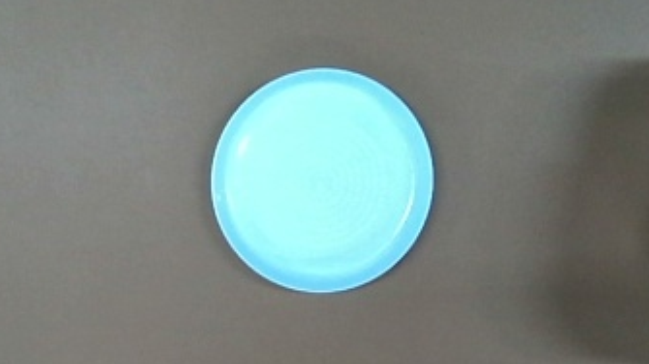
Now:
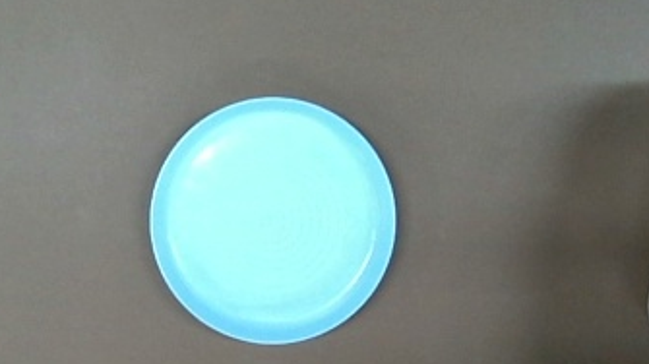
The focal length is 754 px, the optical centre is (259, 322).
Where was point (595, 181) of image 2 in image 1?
[613, 146]
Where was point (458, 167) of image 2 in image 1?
[488, 133]
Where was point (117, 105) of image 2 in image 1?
[182, 75]
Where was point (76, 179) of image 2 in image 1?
[143, 142]
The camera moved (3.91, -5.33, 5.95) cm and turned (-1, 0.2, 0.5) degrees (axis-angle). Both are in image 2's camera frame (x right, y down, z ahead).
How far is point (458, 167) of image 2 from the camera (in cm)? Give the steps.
Same point in image 1: (488, 133)
Lens distortion: small
Without the rotation = (488, 133) rotated by (1, -0.2, -0.5) degrees = (484, 117)
Disparity in y = 117 - 167 = -50 px
Pixels from centre = 117 - 322 = -205 px
Depth = (focal length · move down - pixels from centre · move ahead) / disparity = (754 · (-5.33) - (-205) · 5.95) / (-50) = (-4018.82 - (-1219.75)) / (-50) = -2799.07 / (-50) = 56.0 cm
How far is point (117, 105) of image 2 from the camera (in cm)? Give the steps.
Same point in image 1: (182, 75)
Lens distortion: small
Without the rotation = (182, 75) rotated by (1, -0.2, -0.5) degrees = (177, 61)
Disparity in x = 177 - 117 = 60 px
Pixels from centre = 177 - 259 = -82 px
Depth = (focal length · move right - pixels from centre · move ahead) / disparity = (754 · 3.91 - (-82) · 5.95) / 60 = (2948.14 - (-487.9)) / 60 = 3436.04 / 60 = 57.3 cm
